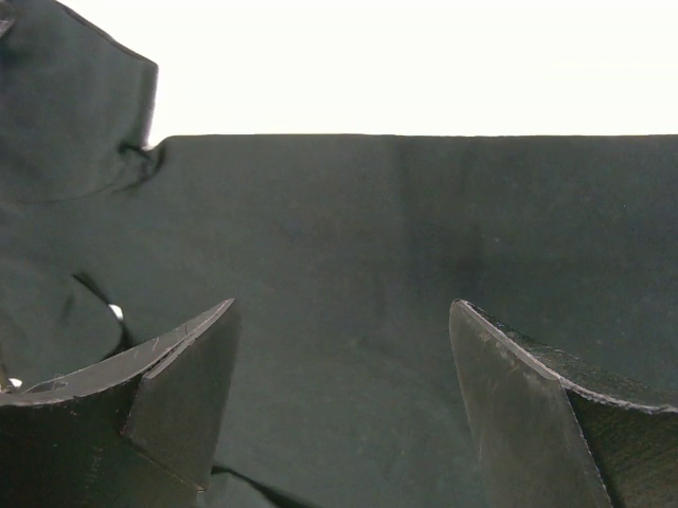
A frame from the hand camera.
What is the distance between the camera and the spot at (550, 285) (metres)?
0.194 m.
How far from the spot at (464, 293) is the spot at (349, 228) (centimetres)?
7.1 cm.
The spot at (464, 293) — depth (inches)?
8.4 in.
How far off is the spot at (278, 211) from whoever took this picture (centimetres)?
24.7 cm.
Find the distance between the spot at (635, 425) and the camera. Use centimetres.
5.3 cm.
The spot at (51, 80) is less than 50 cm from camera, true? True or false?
True.
